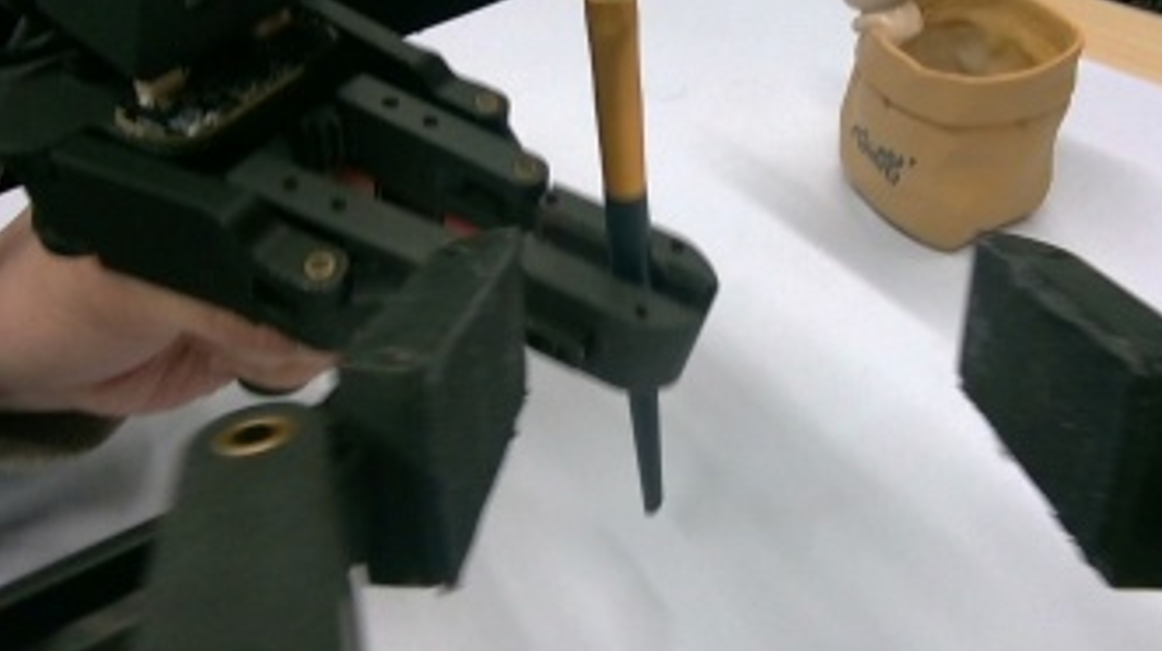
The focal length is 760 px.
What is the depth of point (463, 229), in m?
0.167
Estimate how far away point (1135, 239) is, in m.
0.280
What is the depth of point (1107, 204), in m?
0.297
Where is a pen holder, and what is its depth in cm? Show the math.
Pixel: (957, 96)
Endpoints: (850, 89), (1054, 138)
Span in pixels = √((1054 − 850)² + (138 − 89)²) = 210 px
Real span ≈ 7.3 cm
Distance = focal length × real span / span in pixels = 760 × 7.3 / 210 = 26.4 cm
